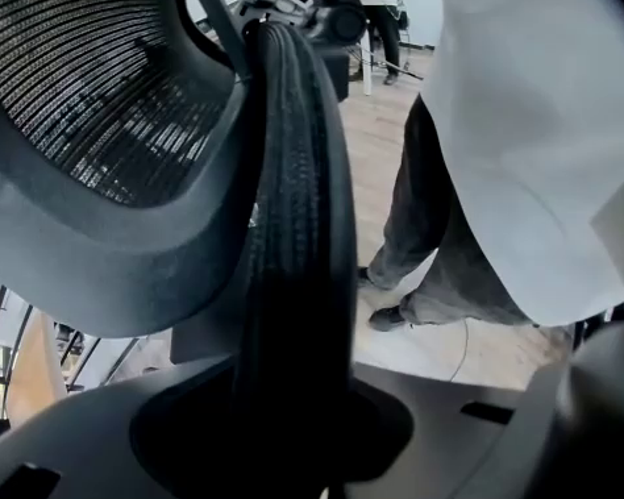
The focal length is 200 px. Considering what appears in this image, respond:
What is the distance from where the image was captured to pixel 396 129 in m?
1.538

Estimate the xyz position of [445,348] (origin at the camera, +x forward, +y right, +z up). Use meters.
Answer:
(0.871, 0.683, -0.472)

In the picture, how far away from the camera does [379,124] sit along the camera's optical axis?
1590 millimetres

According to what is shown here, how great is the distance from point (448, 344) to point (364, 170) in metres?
1.167

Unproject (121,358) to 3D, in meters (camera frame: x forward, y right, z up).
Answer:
(0.952, -1.409, -0.846)

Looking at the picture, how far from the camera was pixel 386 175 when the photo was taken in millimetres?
1330

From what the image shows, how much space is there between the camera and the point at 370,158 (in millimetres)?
1416

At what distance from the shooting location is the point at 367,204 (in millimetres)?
1248

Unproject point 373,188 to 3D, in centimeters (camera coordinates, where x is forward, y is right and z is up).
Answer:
(129.5, 40.7, 39.4)

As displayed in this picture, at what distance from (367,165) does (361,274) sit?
0.841 meters

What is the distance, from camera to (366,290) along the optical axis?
3.390 feet

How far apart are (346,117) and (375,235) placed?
123.6 cm

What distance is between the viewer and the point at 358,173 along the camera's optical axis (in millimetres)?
1369

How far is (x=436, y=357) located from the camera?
85.3cm

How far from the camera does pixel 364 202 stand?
4.135ft
